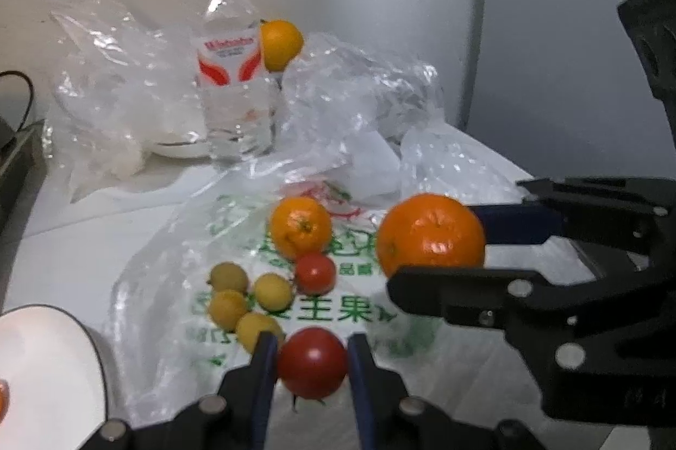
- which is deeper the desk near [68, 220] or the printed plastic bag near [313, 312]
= desk
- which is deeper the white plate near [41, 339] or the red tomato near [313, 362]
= white plate
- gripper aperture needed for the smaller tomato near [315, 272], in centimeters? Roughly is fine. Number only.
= 3
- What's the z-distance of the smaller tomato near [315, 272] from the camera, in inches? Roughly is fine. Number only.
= 8
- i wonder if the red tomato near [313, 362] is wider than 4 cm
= No
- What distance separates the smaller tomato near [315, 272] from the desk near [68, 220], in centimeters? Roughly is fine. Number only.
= 29
